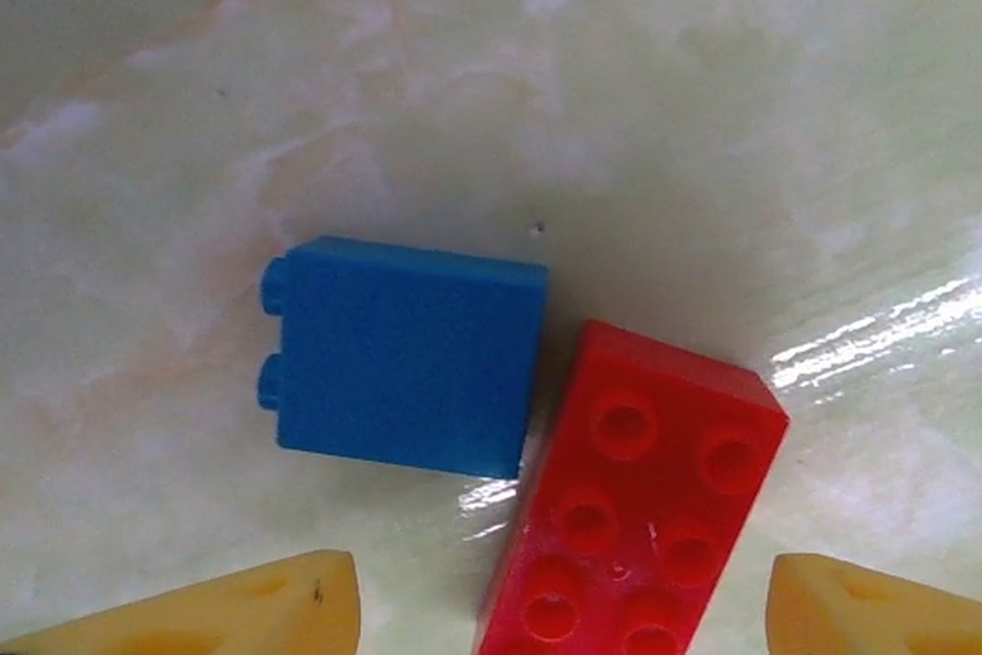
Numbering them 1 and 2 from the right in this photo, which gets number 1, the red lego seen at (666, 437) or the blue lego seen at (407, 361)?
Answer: the red lego
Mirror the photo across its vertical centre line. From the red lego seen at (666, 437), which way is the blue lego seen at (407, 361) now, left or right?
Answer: right
